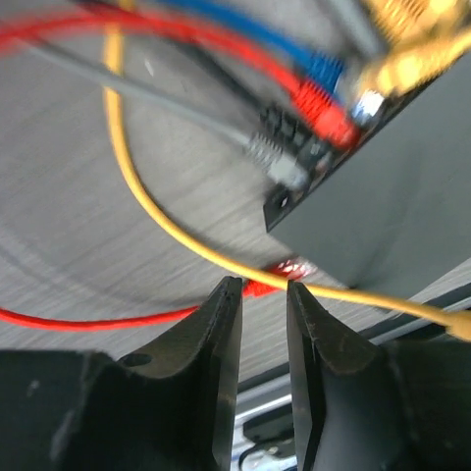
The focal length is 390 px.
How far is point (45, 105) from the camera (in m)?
0.172
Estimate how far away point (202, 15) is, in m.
0.153
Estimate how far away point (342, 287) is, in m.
0.245
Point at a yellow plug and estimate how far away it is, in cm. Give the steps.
Position in the image: (404, 22)
Opposite edges: (374, 23), (460, 23)
Apparent size = 460 - 374 = 86 px
Physical size ≈ 3.1 cm
Depth = focal length · physical size / apparent size = 390 · 3.1 / 86 = 14.1 cm
